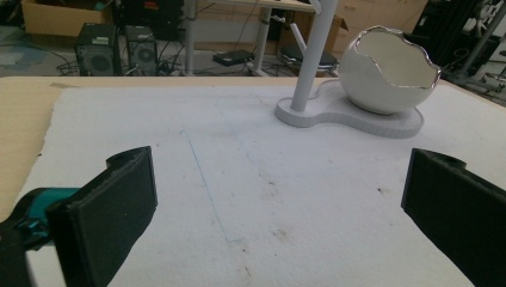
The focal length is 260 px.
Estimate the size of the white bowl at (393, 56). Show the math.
Real span ≈ 12.5 cm
Edge pixels: (349, 46), (422, 101)
Apparent span = sqrt((422 - 349)^2 + (101 - 46)^2) = 91 px
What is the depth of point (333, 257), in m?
0.193
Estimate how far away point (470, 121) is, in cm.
46.4
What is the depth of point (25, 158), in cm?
24.4
